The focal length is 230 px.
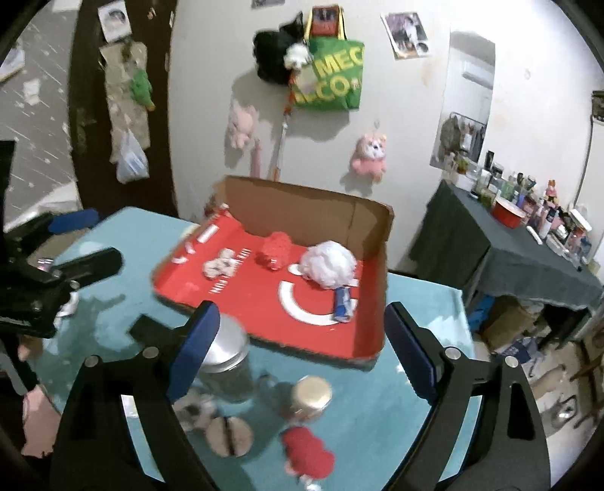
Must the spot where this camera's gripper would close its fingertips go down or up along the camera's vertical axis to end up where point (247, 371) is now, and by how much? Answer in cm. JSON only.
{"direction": "down", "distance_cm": 9.5}

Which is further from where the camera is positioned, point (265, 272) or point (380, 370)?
point (265, 272)

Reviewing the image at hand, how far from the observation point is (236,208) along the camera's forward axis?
50.6 centimetres

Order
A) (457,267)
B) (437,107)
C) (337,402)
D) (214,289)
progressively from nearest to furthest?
1. (337,402)
2. (214,289)
3. (457,267)
4. (437,107)

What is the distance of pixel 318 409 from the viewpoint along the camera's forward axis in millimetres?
180

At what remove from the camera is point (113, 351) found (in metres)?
0.242

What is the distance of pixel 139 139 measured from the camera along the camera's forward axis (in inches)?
43.50

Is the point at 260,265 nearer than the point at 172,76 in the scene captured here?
Yes

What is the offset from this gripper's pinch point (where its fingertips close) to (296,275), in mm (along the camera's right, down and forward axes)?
(-7, 28, 302)

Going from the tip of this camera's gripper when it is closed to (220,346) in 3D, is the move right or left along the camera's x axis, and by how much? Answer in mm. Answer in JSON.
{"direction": "left", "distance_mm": 68}

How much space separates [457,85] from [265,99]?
1055 mm

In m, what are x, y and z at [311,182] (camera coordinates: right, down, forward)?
(0.065, -0.342, 1.330)

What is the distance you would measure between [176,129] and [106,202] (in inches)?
28.31

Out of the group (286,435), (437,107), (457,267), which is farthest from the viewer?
(437,107)

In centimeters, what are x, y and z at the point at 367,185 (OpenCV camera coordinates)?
(37.5, -31.2, 124.6)

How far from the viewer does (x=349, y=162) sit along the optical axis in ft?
3.954

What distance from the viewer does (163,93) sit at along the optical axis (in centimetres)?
116.7

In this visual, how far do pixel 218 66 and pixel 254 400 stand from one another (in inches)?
61.65

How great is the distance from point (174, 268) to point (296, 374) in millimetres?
269

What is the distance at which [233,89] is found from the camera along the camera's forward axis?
1131 mm

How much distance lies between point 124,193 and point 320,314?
1.442m

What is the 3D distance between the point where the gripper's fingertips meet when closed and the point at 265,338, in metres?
0.174

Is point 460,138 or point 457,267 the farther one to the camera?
point 460,138

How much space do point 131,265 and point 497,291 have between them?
43.46 inches

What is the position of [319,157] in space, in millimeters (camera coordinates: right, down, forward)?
(108, -463, 1239)

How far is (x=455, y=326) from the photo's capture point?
34.4 cm

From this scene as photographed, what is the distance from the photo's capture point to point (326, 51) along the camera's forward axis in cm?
75.9
